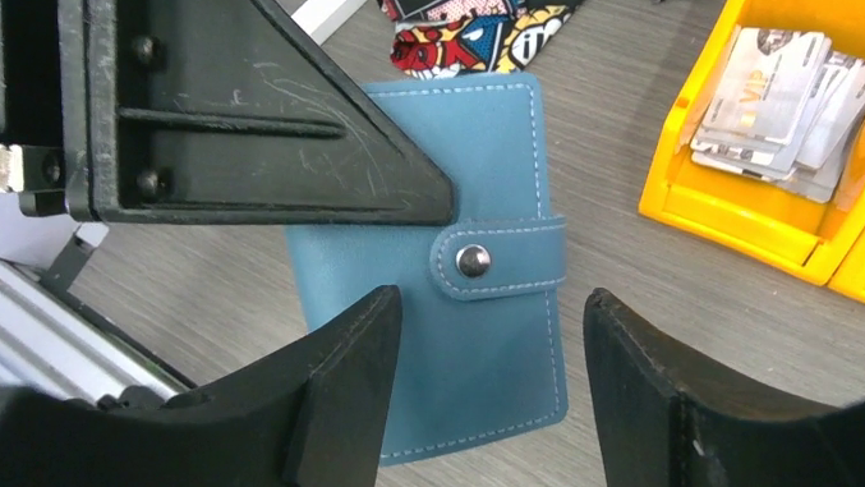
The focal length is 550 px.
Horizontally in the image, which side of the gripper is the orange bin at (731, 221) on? right
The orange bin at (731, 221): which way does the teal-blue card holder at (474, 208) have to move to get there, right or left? right
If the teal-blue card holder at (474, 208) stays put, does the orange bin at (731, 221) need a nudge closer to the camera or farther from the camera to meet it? closer
